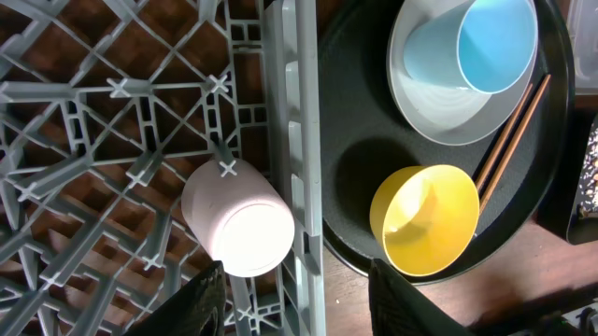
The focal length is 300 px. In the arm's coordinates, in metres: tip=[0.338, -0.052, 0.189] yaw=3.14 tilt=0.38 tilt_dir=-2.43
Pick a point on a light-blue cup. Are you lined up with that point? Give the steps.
Light-blue cup: pixel (468, 50)
Where the gripper would land: (250, 190)
Offset right in the image ≈ 0.202 m
Offset up in the image ≈ 0.101 m
Image right, in the arm's axes = (cos(yaw), sin(yaw)) = (cos(3.14), sin(3.14)) = (-1.000, 0.002)
Image up, in the arm's axes = (-sin(yaw), cos(yaw)) = (-0.002, -1.000)
Move = offset right × image right + offset up × image up = 0.202 × (-1.000, 0.002) + 0.101 × (-0.002, -1.000) = (-0.202, -0.101) m
New position = tip + move = (0.338, -0.052) + (-0.202, -0.101) = (0.136, -0.153) m
Length of the move = √((-0.202)² + (-0.101)²) = 0.226 m
Lined up (within 0.02 m)? 0.226 ≥ 0.02, so no
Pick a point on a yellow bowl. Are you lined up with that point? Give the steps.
Yellow bowl: pixel (424, 210)
Where the gripper would land: (250, 190)
Offset right in the image ≈ 0.216 m
Offset up in the image ≈ -0.069 m
Image right, in the arm's axes = (cos(yaw), sin(yaw)) = (cos(3.14), sin(3.14)) = (-1.000, 0.002)
Image up, in the arm's axes = (-sin(yaw), cos(yaw)) = (-0.002, -1.000)
Move = offset right × image right + offset up × image up = 0.216 × (-1.000, 0.002) + (-0.069) × (-0.002, -1.000) = (-0.216, 0.069) m
New position = tip + move = (0.338, -0.052) + (-0.216, 0.069) = (0.122, 0.017) m
Length of the move = √((-0.216)² + 0.069²) = 0.227 m
Lined up (within 0.02 m)? 0.227 ≥ 0.02, so no
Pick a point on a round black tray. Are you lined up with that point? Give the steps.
Round black tray: pixel (372, 145)
Where the gripper would land: (250, 190)
Offset right in the image ≈ 0.142 m
Offset up in the image ≈ 0.011 m
Image right, in the arm's axes = (cos(yaw), sin(yaw)) = (cos(3.14), sin(3.14)) = (-1.000, 0.002)
Image up, in the arm's axes = (-sin(yaw), cos(yaw)) = (-0.002, -1.000)
Move = offset right × image right + offset up × image up = 0.142 × (-1.000, 0.002) + 0.011 × (-0.002, -1.000) = (-0.142, -0.011) m
New position = tip + move = (0.338, -0.052) + (-0.142, -0.011) = (0.196, -0.063) m
Length of the move = √((-0.142)² + (-0.011)²) = 0.142 m
Lined up (within 0.02 m)? 0.142 ≥ 0.02, so no
